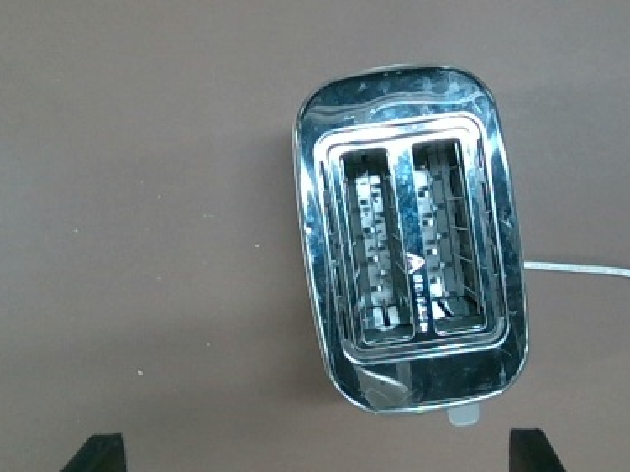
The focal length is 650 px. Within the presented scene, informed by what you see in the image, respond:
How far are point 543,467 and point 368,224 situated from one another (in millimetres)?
406

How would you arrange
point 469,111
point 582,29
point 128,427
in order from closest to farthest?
point 469,111, point 582,29, point 128,427

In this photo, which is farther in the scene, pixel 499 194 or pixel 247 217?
pixel 247 217

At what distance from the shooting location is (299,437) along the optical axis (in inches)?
25.92

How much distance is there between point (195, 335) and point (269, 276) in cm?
9.4

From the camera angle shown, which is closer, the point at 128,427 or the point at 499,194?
the point at 499,194

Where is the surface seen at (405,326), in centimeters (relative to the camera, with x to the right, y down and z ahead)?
(6.9, 6.8, 49.2)

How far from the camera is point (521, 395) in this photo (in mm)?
641

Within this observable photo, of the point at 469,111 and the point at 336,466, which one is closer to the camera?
the point at 469,111

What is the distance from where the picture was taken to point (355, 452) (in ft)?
2.149

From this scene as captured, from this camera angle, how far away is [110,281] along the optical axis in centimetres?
66.4

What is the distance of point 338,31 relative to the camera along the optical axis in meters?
0.638

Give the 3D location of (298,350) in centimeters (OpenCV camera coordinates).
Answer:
(-1.6, 11.3, 65.5)

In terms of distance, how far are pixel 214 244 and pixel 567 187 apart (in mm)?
355

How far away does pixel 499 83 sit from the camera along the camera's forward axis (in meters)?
0.629

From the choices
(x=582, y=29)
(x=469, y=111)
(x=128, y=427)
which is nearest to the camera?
(x=469, y=111)

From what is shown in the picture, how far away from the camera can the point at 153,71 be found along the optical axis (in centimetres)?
65.3

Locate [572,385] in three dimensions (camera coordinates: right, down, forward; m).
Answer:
(0.256, 0.149, 0.637)

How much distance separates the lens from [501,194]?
0.463 meters

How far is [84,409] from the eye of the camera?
671mm

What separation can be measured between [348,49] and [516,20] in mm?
170

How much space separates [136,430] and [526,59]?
0.536 meters

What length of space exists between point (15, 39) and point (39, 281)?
0.243m
